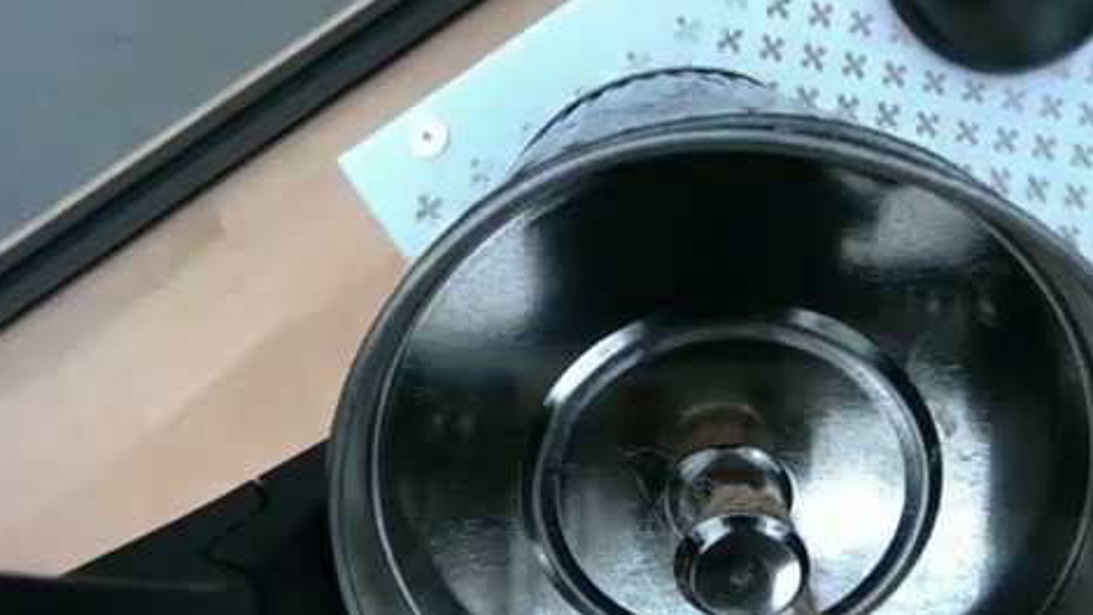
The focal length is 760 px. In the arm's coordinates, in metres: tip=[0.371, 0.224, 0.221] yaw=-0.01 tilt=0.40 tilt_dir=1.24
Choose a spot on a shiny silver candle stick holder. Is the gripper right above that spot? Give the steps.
Shiny silver candle stick holder: at (746, 427)
Where the gripper would land: (693, 404)
Error right in the picture ≈ -0.003 m
Error up in the picture ≈ 0.003 m
Picture right, in the arm's axes = (cos(yaw), sin(yaw)) = (cos(-0.01), sin(-0.01)) = (1.000, -0.010)
Picture up, in the arm's axes = (-sin(yaw), cos(yaw)) = (0.010, 1.000)
Move = error right × picture right + error up × picture up = -0.003 × (1.000, -0.010) + 0.003 × (0.010, 1.000) = (-0.003, 0.003) m
Goal = tip + move = (0.371, 0.224) + (-0.003, 0.003) = (0.368, 0.227) m
Distance to move = √((-0.003)² + 0.003²) = 0.004 m
Lined up (within 0.02 m)? 0.004 < 0.02, so yes
